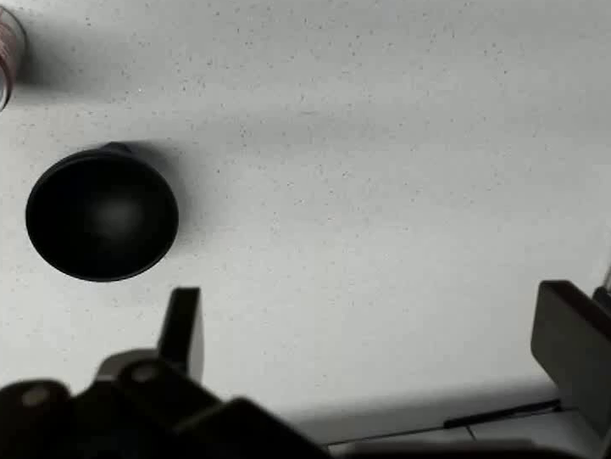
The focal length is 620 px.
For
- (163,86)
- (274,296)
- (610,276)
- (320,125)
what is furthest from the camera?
(610,276)

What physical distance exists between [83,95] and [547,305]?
1.416 ft

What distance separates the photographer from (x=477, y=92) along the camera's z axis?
0.589 metres

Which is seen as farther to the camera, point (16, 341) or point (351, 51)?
point (16, 341)

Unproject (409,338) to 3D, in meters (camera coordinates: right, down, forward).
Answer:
(0.123, 0.131, 0.753)

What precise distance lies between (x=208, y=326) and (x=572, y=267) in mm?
425

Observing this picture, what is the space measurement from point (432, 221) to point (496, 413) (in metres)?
0.360

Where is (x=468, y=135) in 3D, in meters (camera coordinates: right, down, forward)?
(0.154, -0.089, 0.613)

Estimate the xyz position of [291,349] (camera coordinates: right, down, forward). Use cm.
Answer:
(-1.7, 13.8, 71.6)

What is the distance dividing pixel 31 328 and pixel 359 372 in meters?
0.385

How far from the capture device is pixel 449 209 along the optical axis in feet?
2.162

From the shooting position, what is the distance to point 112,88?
1.633ft

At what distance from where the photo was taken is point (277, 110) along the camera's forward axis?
1.796 feet

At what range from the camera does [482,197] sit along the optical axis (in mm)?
660

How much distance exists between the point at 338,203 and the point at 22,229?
11.77 inches

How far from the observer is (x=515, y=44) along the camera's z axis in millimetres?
572

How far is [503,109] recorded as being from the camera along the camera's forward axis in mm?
607

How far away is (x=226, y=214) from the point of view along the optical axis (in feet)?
1.945

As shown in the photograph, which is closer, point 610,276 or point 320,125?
point 320,125

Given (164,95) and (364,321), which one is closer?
(164,95)

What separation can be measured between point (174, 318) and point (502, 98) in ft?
1.735

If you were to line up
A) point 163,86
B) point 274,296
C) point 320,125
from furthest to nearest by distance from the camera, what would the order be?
point 274,296
point 320,125
point 163,86

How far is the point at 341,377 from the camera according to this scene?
2.507ft
